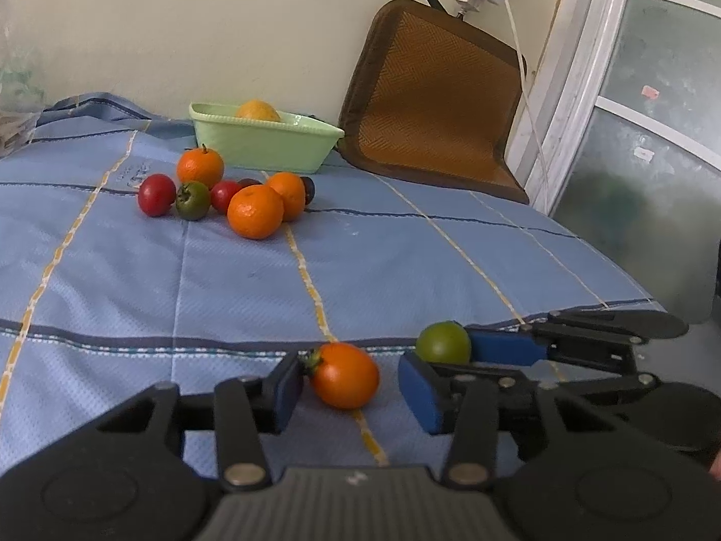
[request] Does nudging the orange tomato at <345, 379> on its right side, as the camera sees it, move it closer or farther, relative to the red tomato at <156, 193>?
[reply] Closer.
[request] After a left-right mirror of this image, would the red tomato at <156, 193> sit in the left or right half?
[reply] Right.
[request] If a function returns true when its first argument is farther from the camera, does `check(the orange tomato at <345, 379>, the red tomato at <156, 193>)` return true?
[reply] No.
[request] Moving straight at a fixed speed, which of the orange tomato at <345, 379> or the red tomato at <156, 193> would take the camera more seconds to touch?
[reply] The red tomato.
[request] If the ratio of the length of the green basket at <300, 142> to the length of the orange tomato at <345, 379> were reported as less than 1, would that be an error?
[reply] Yes.
[request] After mirroring the image left-to-right, is the green tomato at <193, 202> on the left or right side?
[reply] Right.
